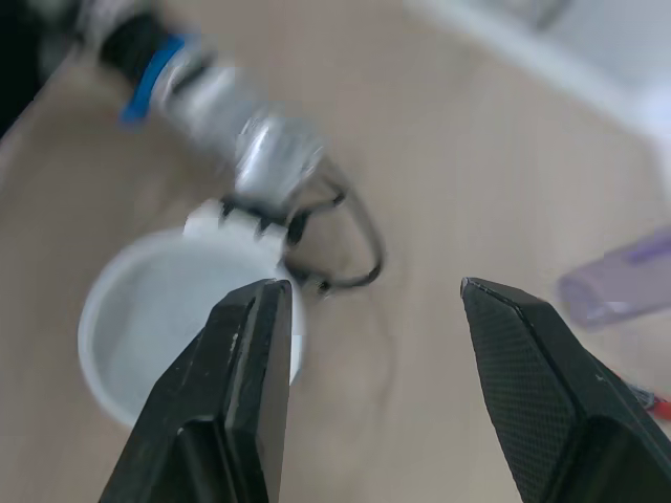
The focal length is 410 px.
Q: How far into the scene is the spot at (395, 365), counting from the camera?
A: 31.2 cm
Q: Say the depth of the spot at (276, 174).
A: 25.4 cm
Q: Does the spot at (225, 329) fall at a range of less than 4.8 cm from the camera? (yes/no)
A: no
